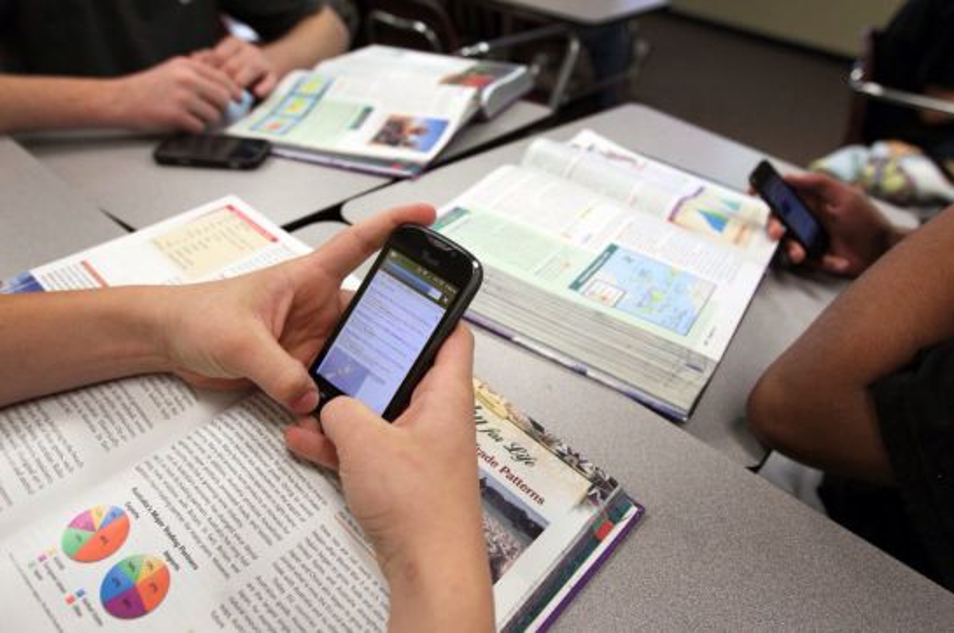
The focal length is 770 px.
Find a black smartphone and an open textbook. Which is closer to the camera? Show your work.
Black smartphone: pixel (398, 320), depth ≈ 41.9 cm
Open textbook: pixel (615, 264), depth ≈ 54.9 cm
Depths: 41.9 < 54.9
Answer: black smartphone
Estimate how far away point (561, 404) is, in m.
0.46
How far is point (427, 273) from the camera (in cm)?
41.7
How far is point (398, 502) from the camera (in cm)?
35.3
